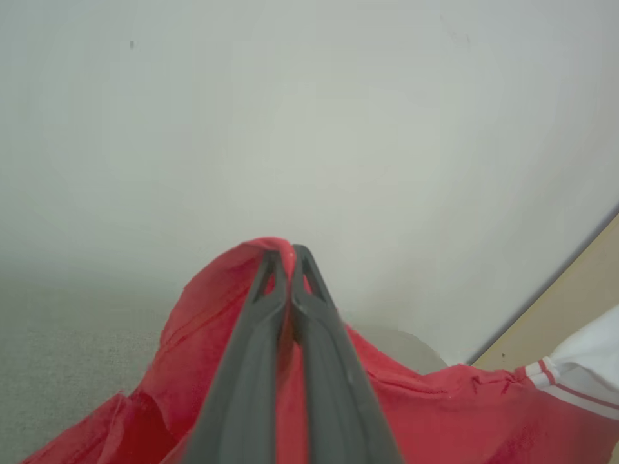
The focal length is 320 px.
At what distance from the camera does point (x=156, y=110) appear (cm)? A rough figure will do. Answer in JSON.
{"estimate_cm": 41}
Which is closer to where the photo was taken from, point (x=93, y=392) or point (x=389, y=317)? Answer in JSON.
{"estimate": "point (x=93, y=392)"}
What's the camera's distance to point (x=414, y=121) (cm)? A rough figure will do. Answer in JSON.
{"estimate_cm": 61}
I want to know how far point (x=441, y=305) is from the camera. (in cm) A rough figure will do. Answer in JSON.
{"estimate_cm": 97}
